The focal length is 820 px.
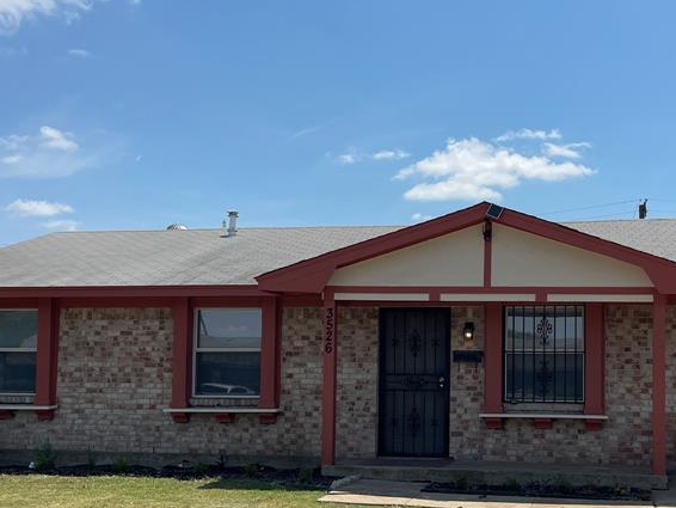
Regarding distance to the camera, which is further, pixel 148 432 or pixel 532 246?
pixel 148 432

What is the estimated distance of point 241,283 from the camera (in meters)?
11.9

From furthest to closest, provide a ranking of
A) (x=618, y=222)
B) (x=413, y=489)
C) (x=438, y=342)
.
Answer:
(x=618, y=222) → (x=438, y=342) → (x=413, y=489)

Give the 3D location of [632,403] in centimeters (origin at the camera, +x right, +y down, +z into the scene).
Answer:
(394, 199, 1049)

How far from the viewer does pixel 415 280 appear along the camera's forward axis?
34.8ft

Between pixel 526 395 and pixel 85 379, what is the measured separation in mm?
6627

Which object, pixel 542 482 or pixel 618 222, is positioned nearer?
pixel 542 482

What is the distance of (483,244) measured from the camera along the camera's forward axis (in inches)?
413

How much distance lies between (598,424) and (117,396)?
7.08 m

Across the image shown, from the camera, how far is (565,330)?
10911 mm

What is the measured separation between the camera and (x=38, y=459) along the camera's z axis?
12.3 metres

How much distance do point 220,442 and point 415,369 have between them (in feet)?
10.2

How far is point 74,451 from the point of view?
12.6 metres

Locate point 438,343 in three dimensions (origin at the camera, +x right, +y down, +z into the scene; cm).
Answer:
(143, 127, 1145)

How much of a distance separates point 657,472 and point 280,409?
17.4 feet

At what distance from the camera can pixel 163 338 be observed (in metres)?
12.5

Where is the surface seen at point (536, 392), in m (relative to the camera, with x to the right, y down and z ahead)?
(2.73, 1.90, 10.92)

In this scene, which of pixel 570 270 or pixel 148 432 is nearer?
pixel 570 270

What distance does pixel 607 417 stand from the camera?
1045 cm

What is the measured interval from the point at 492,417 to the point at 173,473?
14.8 ft

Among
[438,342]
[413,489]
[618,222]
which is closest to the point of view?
[413,489]

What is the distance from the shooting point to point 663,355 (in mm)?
9565

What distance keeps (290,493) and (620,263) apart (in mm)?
4928
